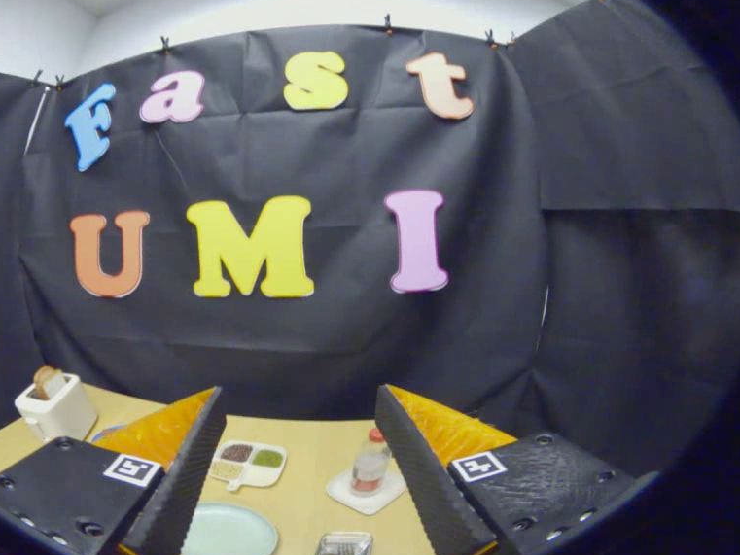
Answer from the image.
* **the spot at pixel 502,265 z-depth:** 875 mm
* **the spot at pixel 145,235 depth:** 716 mm
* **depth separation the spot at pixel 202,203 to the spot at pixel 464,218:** 114 mm
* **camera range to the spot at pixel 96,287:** 689 mm
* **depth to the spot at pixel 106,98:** 612 mm
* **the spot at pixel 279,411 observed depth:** 847 mm
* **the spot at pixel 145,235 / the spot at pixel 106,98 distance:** 657 mm
